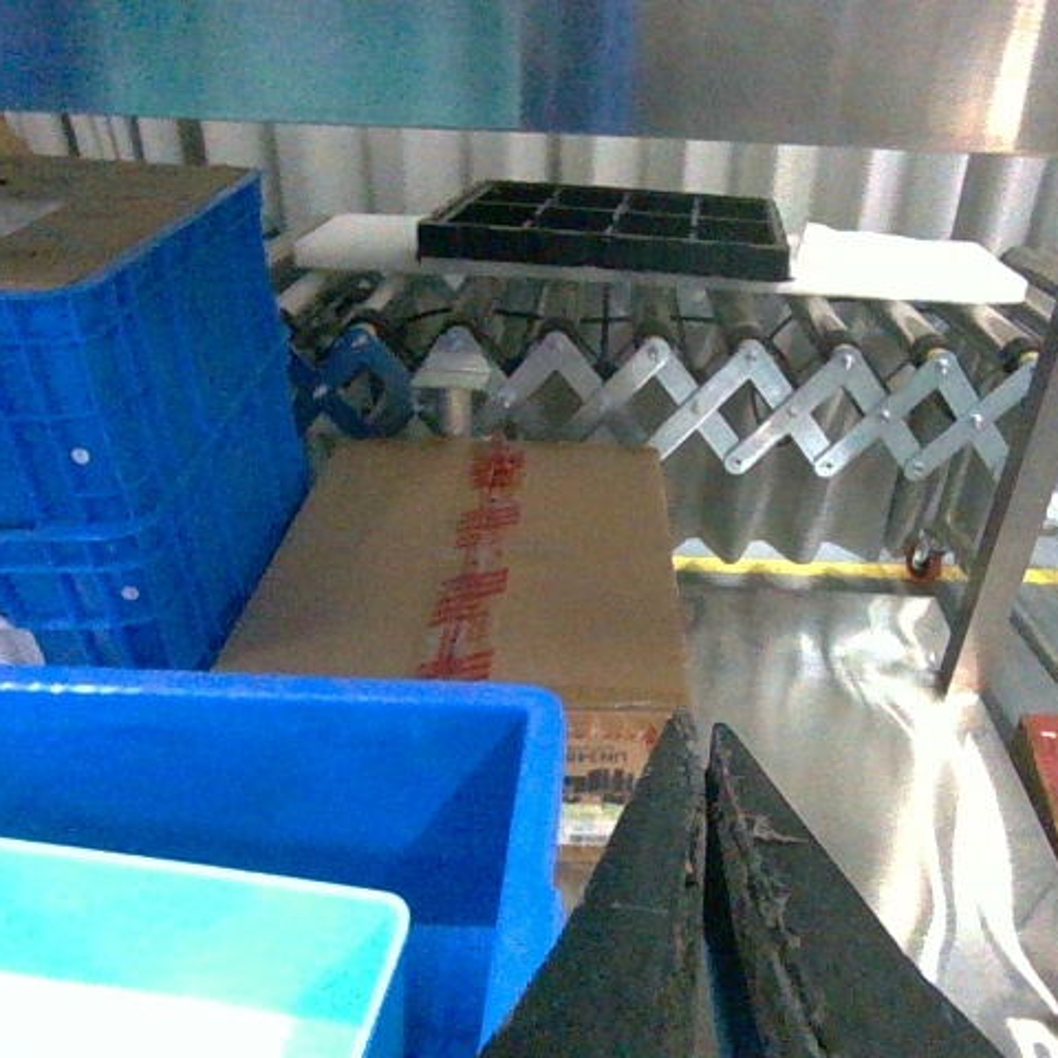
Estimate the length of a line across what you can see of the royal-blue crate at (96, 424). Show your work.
Real span ≈ 15.1 cm
Opposite edges: (55, 290), (126, 519)
Span in the image = √((126 - 55)² + (519 - 290)²) = 240 px
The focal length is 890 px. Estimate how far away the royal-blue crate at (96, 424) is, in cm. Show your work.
Depth = focal length × real span / span in the image = 890 × 15.1 / 240 = 56.0 cm
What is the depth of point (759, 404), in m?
1.058
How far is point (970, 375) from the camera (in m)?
1.027
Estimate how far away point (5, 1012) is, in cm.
45.3
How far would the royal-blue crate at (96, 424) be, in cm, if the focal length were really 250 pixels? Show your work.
Depth = focal length × real span / span in the image = 250 × 15.1 / 240 = 15.7 cm
